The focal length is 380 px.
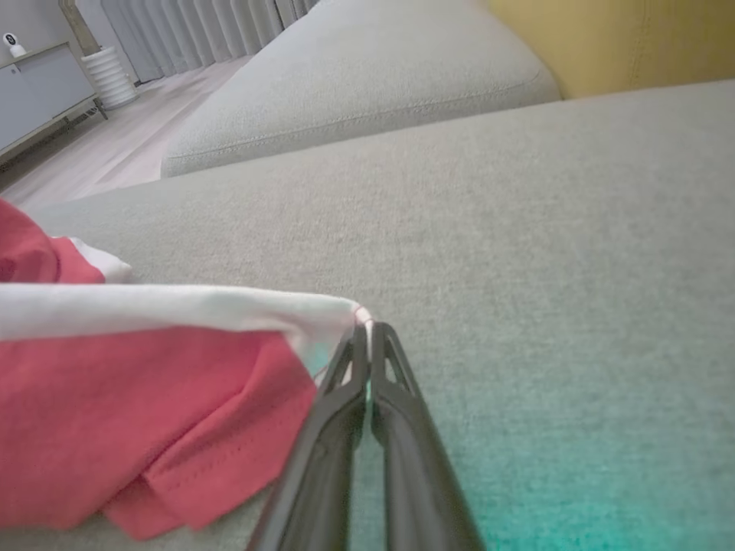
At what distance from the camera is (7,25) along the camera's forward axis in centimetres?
236.4

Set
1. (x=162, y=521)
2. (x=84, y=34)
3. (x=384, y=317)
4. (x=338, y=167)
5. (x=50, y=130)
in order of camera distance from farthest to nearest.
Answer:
(x=84, y=34)
(x=50, y=130)
(x=338, y=167)
(x=384, y=317)
(x=162, y=521)

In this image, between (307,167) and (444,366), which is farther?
(307,167)

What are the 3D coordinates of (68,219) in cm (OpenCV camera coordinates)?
(-24.4, -4.6, 30.4)

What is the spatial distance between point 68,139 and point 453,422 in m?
3.25

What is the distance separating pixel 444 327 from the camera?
0.413 feet

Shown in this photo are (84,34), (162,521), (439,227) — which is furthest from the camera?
(84,34)

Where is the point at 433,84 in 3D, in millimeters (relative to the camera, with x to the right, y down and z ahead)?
(78, -226, 465)

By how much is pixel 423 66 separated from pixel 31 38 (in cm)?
335.0

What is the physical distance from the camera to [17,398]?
94 mm

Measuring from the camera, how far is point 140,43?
3.32m

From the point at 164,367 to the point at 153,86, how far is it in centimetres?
397.8

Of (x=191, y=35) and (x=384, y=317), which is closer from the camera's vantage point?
(x=384, y=317)

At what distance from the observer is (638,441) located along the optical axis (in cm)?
8.9

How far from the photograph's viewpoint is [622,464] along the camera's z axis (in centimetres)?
8.6

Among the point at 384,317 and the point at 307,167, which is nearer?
the point at 384,317

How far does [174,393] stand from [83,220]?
10.16 inches

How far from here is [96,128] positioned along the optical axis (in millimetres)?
2550

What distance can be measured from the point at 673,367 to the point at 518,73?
0.46 m

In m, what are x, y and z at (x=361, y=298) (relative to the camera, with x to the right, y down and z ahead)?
(-0.002, 0.009, 0.144)

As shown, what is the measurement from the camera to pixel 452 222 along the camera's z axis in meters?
0.17

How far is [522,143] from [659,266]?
11.7 centimetres

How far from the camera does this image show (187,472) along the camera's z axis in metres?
0.10
